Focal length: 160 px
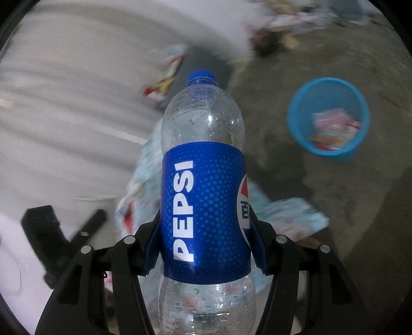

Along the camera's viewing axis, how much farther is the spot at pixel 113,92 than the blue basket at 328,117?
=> 0.645 meters
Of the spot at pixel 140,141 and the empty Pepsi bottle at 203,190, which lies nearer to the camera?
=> The empty Pepsi bottle at 203,190
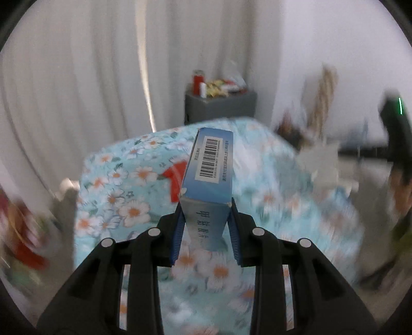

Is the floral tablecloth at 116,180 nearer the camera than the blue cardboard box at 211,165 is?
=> No
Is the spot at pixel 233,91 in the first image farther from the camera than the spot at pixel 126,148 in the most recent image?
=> Yes
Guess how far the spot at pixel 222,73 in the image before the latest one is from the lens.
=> 1.059 meters
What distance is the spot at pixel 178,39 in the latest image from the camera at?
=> 0.804 meters
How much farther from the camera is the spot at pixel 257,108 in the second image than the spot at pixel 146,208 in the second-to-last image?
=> 1.039 meters
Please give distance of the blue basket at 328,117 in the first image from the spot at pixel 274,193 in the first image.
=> 0.391 meters
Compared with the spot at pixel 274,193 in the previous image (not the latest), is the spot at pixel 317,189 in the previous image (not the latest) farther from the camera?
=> No
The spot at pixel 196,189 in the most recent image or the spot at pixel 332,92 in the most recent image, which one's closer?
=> The spot at pixel 196,189 in the most recent image
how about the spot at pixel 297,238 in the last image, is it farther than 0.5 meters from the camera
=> No
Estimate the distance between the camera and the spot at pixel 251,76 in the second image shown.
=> 1.324 meters
